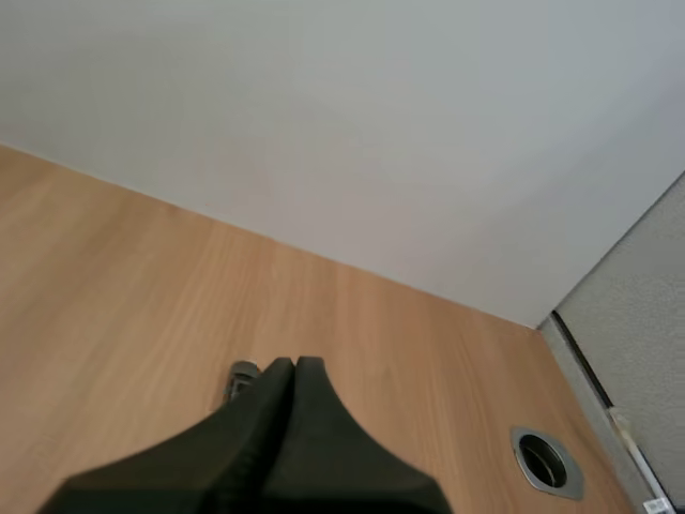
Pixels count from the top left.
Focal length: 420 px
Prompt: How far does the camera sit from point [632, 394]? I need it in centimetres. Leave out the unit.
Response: 47.0

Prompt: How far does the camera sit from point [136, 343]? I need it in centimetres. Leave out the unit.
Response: 34.3

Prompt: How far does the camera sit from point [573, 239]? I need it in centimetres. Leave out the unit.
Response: 53.2

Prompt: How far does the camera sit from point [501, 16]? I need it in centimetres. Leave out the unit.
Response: 38.4

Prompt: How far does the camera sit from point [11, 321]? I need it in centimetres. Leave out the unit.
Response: 31.3

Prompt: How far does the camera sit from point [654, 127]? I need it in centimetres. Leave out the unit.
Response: 44.7

